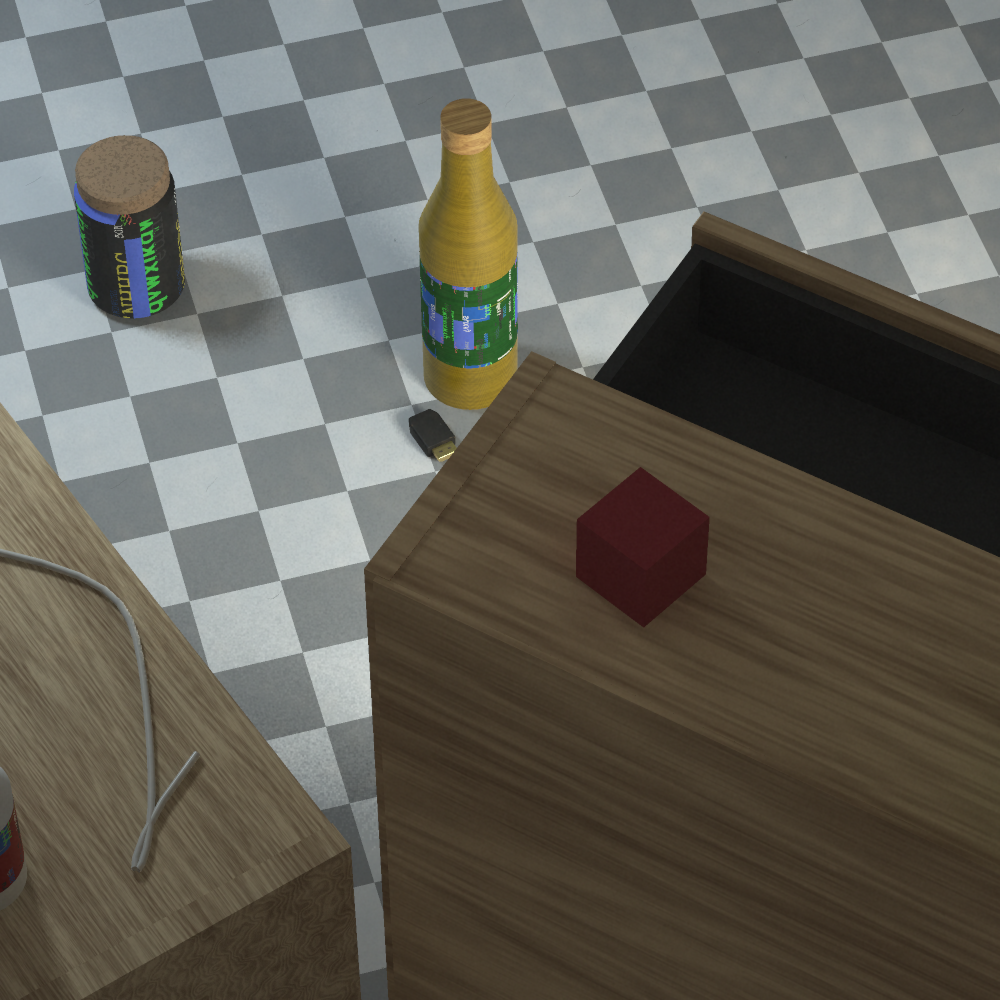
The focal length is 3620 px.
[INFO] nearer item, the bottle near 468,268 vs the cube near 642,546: cube
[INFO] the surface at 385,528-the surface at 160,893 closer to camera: surface at 160,893
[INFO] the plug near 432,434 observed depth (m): 2.26
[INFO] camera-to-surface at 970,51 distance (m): 2.49
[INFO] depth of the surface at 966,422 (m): 1.79
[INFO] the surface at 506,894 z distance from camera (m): 1.79
